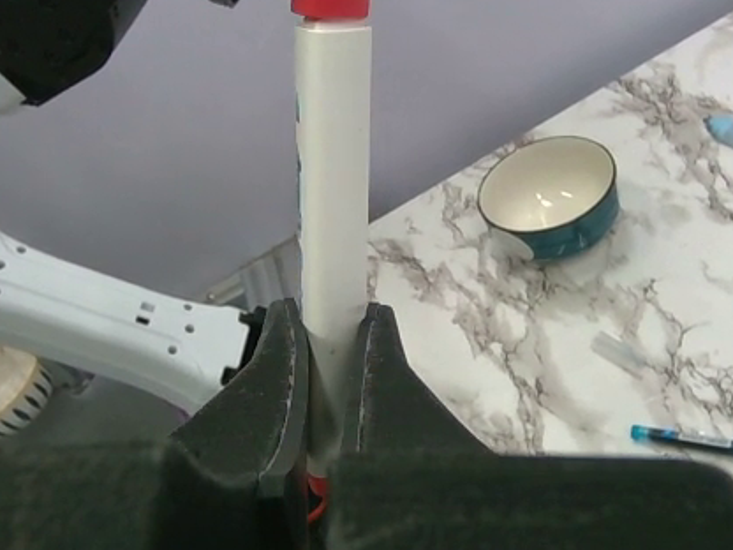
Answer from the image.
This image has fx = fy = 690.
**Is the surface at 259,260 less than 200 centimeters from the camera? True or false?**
True

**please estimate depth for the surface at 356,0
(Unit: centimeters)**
10.4 centimeters

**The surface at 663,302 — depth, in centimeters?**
51.9 centimeters

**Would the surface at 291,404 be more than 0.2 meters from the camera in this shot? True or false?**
False

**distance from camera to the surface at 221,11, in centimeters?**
60.2 centimeters

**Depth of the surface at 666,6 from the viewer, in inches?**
28.1 inches

